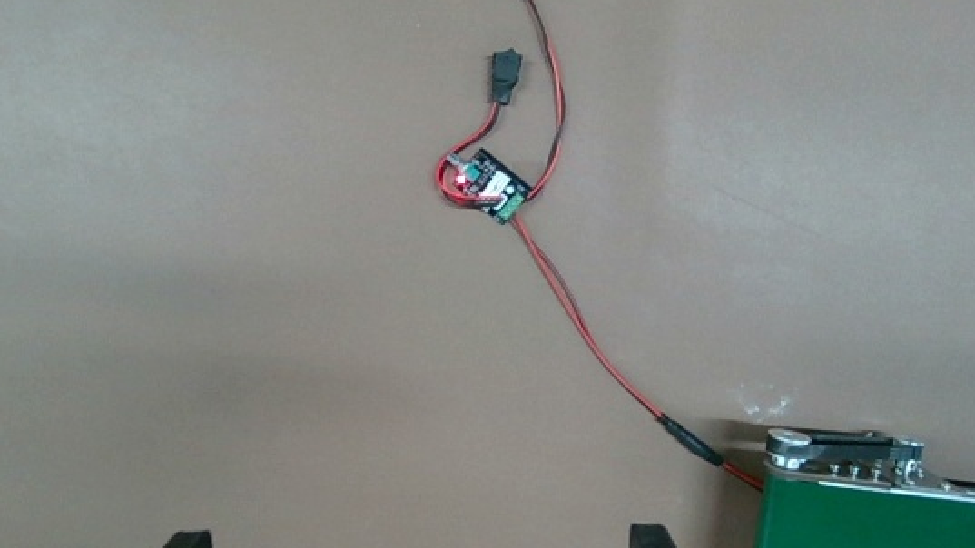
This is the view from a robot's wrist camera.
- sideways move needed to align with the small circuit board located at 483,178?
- Right 0.019m
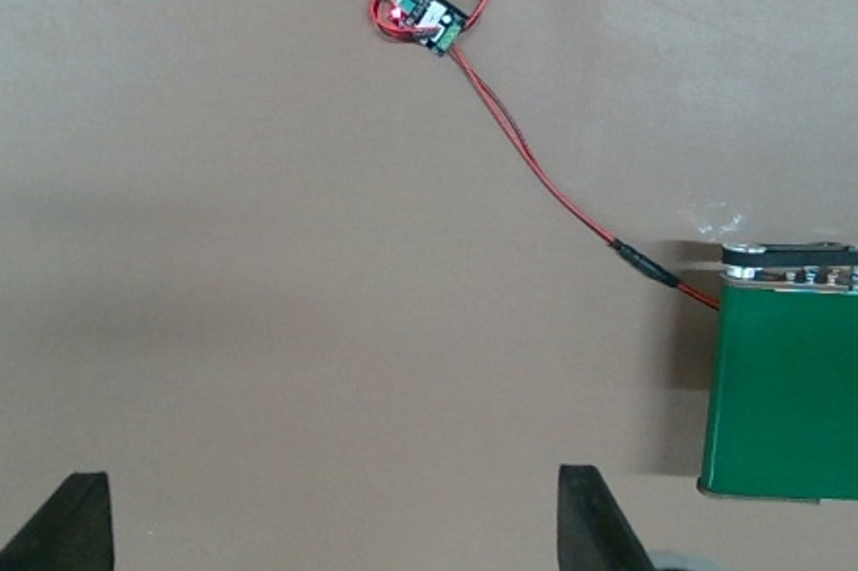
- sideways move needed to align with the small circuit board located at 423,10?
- Right 0.035m
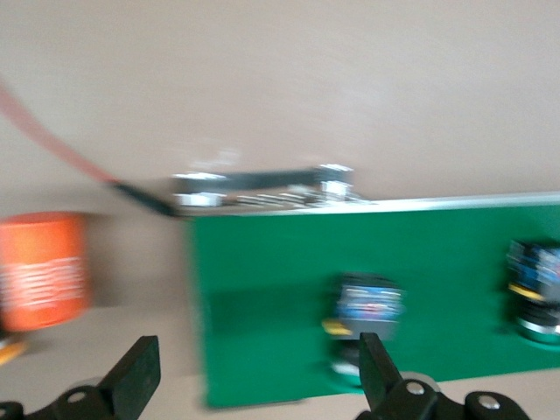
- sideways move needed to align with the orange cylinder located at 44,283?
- Left 0.166m
